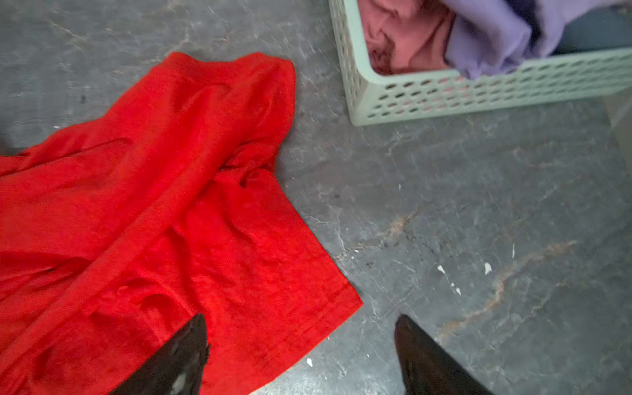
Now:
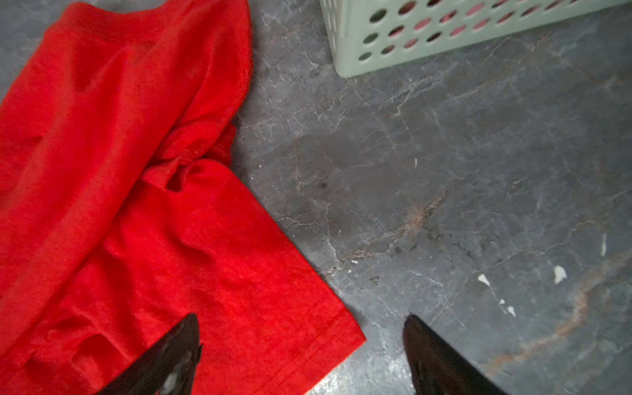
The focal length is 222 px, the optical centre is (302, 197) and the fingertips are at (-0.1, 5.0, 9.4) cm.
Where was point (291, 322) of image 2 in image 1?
[309, 291]
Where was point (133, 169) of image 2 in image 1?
[210, 170]
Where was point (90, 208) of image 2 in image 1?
[179, 194]
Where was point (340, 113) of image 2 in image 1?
[351, 148]
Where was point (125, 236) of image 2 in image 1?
[188, 221]
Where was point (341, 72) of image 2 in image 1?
[354, 122]
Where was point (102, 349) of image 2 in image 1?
[165, 302]
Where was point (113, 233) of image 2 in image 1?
[181, 218]
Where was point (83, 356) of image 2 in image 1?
[148, 307]
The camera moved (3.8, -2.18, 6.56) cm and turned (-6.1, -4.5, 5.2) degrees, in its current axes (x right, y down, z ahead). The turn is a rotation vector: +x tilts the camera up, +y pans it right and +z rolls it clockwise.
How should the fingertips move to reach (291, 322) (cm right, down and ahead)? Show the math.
In image 1: (309, 291)
Lens distortion: small
Corrected for the turn = (309, 291) rotated by (6.1, 4.5, -5.2) degrees = (333, 263)
Shift in y = 263 - 322 = -59 px
Pixels from centre = 263 - 197 = 66 px
Depth = (focal length * move down - pixels from centre * move ahead) / shift = (222 * (-2.18) - 66 * 6.56) / (-59) = (-483.96 - 432.96) / (-59) = -916.92 / (-59) = 15.5 cm
Right of the camera ~ -0.8 cm
Down from the camera ~ 8.2 cm
From the fingertips = (right, down, depth) - fingertips = (-0.8, 8.2, 15.5) - (-0.1, 5.0, 9.4) = (-0.7, 3.2, 6.1) cm
If I closed now, would that point be between the fingertips? no
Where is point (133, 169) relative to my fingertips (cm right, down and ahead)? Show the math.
In image 1: (210, 170)
Lens distortion: small
Corrected for the turn = (210, 170) rotated by (6.1, 4.5, -5.2) degrees = (225, 154)
Shift in x = 225 - 133 = 92 px
Pixels from centre = 225 - 302 = -77 px
Depth = (focal length * move right - pixels from centre * move ahead) / shift = (222 * 3.8 - (-77) * 6.56) / 92 = (843.6 - (-505.12)) / 92 = 1348.72 / 92 = 14.7 cm
Right of the camera = (x - centre x) * depth / focal length = (133 - 302) * 14.7 / 222 = -11.2 cm
Down from the camera = (y - centre y) * depth / focal length = (169 - 197) * 14.7 / 222 = -1.9 cm
From the fingertips = (right, down, depth) - fingertips = (-11.2, -1.9, 14.7) - (-0.1, 5.0, 9.4) = (-11.1, -6.9, 5.3) cm
If I closed now, would that point be between the fingertips? no
